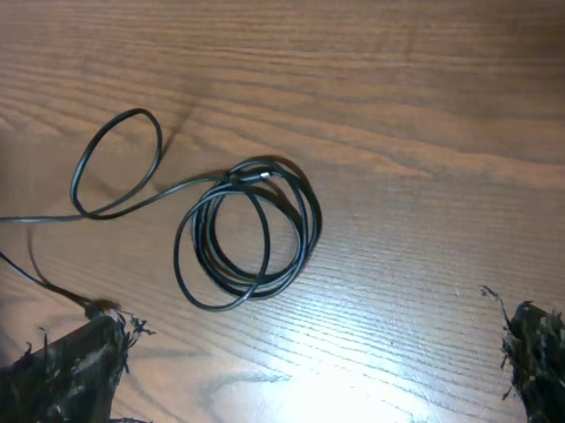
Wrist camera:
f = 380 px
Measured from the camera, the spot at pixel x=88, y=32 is 399 millimeters away.
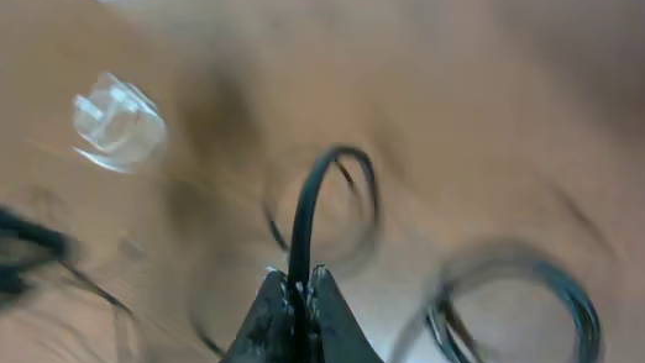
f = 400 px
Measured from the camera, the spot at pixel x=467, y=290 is 333 millimeters away.
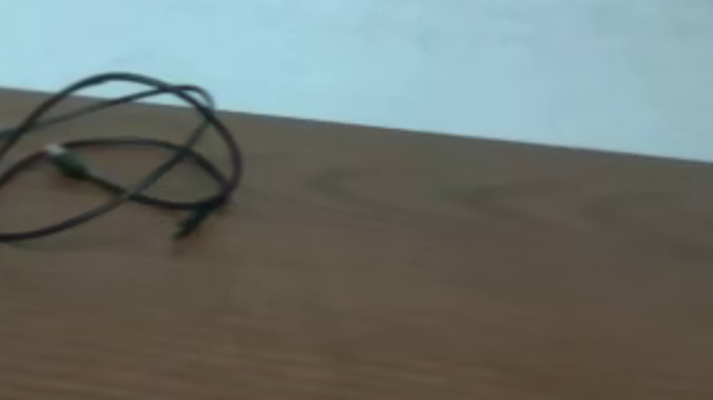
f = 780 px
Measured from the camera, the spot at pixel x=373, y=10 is 600 millimeters away.
